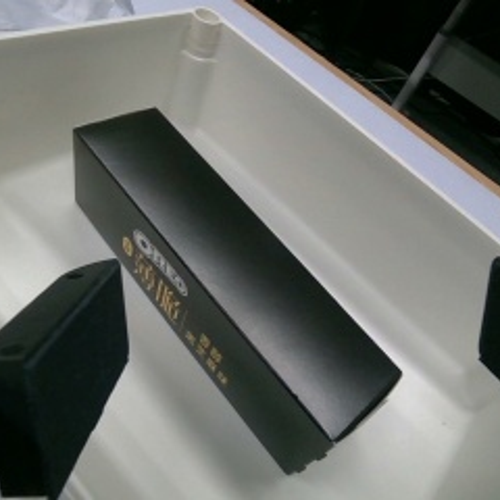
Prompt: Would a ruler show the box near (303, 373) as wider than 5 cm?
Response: Yep.

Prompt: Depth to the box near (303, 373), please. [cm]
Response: Around 17.8 cm.

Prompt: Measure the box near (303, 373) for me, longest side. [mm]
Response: Around 182 mm.

